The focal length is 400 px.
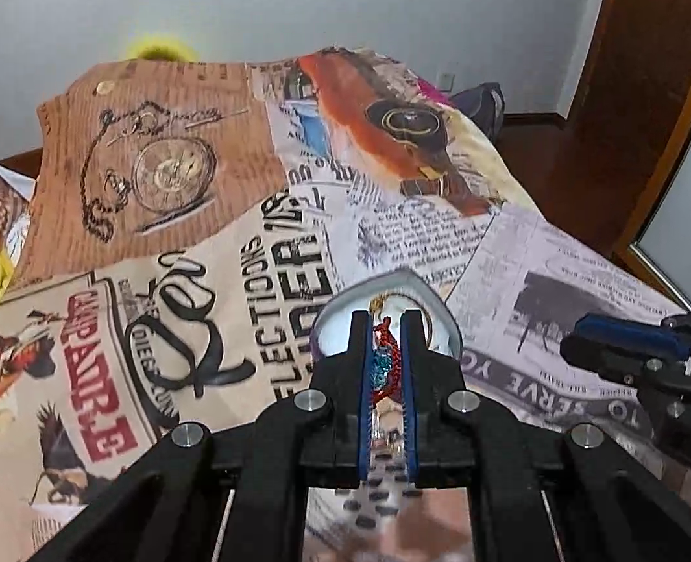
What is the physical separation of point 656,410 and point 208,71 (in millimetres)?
828

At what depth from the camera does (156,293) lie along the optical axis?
0.316 m

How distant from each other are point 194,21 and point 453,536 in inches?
57.13

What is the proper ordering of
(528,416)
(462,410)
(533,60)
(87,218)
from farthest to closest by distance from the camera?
(533,60) > (87,218) > (528,416) > (462,410)

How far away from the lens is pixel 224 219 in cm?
47.4

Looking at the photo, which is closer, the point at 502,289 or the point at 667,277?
the point at 502,289

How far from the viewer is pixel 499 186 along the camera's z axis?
2.037 feet

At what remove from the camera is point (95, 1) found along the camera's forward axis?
2.843 feet

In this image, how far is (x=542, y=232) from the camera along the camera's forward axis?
37.7cm

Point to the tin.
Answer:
(327, 317)

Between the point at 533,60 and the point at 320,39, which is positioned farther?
the point at 533,60

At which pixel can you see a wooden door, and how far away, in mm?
[667, 32], 1072 mm

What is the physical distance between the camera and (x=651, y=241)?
3.458ft

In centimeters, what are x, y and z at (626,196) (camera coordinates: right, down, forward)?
(138.9, -37.7, 159.1)

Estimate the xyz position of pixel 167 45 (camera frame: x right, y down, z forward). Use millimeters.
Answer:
(-640, -767, 1093)

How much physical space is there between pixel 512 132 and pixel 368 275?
189.4cm

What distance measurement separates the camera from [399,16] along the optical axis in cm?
128.4

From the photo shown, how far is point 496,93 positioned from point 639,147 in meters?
0.817

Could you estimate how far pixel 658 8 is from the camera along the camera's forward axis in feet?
3.450
